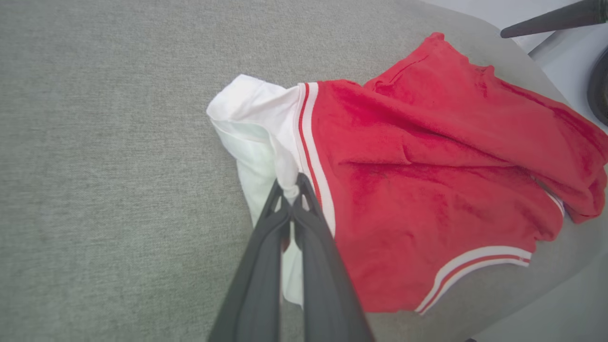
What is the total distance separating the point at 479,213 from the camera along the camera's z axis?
0.210 meters

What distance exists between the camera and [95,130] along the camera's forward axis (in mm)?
149

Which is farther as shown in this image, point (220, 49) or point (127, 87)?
point (220, 49)

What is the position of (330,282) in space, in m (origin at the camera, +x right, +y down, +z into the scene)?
(0.007, 0.031, 0.060)

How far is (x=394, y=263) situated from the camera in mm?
168

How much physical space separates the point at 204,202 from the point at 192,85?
9.7 centimetres

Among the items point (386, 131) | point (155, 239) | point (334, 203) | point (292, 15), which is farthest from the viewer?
point (292, 15)

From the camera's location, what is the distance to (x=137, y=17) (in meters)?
0.204

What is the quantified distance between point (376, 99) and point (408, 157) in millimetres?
58

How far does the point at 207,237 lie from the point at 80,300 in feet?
0.230

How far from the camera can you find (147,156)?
0.152 meters

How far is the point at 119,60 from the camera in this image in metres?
0.177

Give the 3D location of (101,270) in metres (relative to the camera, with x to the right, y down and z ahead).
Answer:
(-0.110, 0.059, 0.123)

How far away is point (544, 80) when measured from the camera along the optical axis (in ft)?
1.394

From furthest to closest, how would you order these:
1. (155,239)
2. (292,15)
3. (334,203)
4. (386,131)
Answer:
1. (292,15)
2. (386,131)
3. (334,203)
4. (155,239)

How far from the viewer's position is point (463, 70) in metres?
0.301

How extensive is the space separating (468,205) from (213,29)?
29.0 centimetres

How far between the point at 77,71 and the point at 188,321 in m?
0.190

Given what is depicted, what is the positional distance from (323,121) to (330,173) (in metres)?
0.046

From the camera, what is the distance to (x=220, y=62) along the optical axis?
20.4 centimetres

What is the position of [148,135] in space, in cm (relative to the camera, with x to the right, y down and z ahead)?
(-10.5, -1.9, 15.7)

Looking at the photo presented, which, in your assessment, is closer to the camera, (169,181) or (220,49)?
(169,181)
